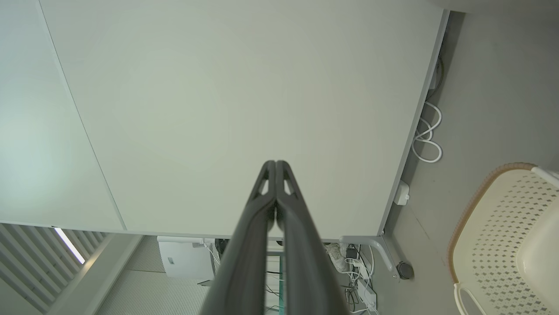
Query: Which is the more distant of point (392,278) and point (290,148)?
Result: Point (392,278).
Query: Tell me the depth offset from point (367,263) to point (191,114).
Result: -0.526 m.
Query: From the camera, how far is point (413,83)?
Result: 0.642 m.
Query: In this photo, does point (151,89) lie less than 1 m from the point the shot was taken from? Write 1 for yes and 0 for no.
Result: 1
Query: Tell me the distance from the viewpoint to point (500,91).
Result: 0.471 m.
